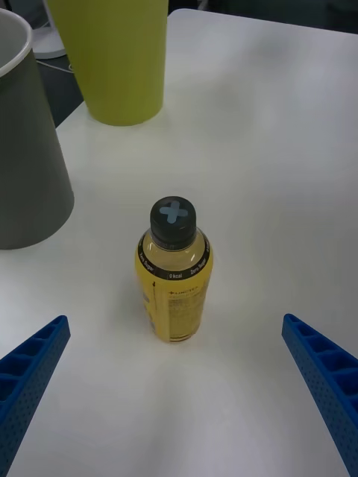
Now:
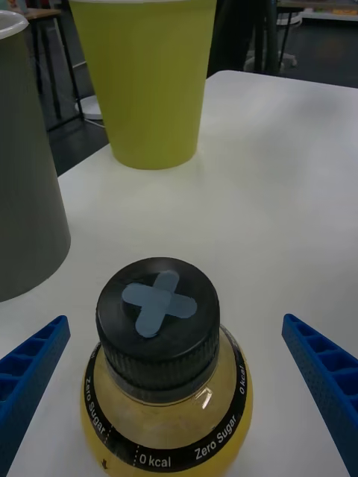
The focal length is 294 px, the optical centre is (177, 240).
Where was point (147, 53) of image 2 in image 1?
[115, 25]
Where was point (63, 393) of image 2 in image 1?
[98, 298]
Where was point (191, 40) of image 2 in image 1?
[151, 8]
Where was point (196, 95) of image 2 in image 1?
[159, 55]
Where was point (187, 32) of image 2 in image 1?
[147, 2]
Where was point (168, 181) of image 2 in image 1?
[144, 135]
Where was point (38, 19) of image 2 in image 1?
out of view
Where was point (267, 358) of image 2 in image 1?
[230, 260]
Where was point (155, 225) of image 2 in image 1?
[139, 175]
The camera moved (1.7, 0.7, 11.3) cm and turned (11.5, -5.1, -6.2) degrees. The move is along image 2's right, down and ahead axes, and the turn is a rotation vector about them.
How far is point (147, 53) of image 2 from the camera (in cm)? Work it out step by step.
Match in image 1: (115, 25)
Lens distortion: small
With the camera's turn undone = (115, 25) rotated by (-11.5, 5.1, 6.2) degrees = (165, 103)
Disparity in y = 103 - 53 = 50 px
Pixels from centre = 103 - 240 = -137 px
Depth = (focal length * move down - pixels from centre * move ahead) / disparity = (294 * 0.7 - (-137) * 11.3) / 50 = (205.8 - (-1548.1)) / 50 = 1753.9 / 50 = 35.1 cm
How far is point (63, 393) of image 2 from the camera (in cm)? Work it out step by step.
Match in image 1: (98, 298)
Lens distortion: small
With the camera's turn undone = (98, 298) rotated by (-11.5, 5.1, 6.2) degrees = (112, 353)
Disparity in x = 112 - 63 = 49 px
Pixels from centre = 112 - 177 = -65 px
Depth = (focal length * move right - pixels from centre * move ahead) / disparity = (294 * 1.7 - (-65) * 11.3) / 49 = (499.8 - (-734.5)) / 49 = 1234.3 / 49 = 25.2 cm
